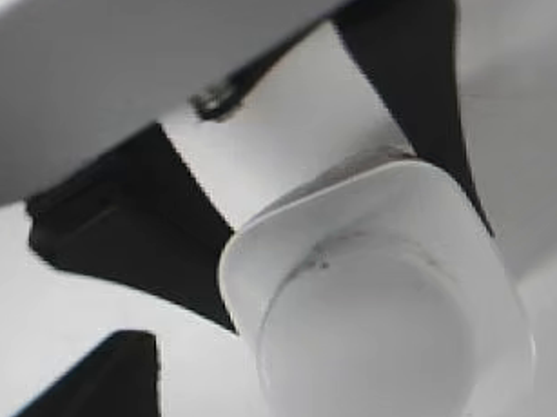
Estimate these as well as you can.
pixel (401, 77) depth beyond the cap located at (361, 358):
3 cm
pixel (167, 126) depth beyond pixel (267, 352):
12 cm
pixel (539, 64) depth beyond pixel (367, 4):
9 cm
pixel (449, 107) depth beyond pixel (385, 321):
4 cm
distance from pixel (401, 77) to the cap located at (361, 358):
6 cm
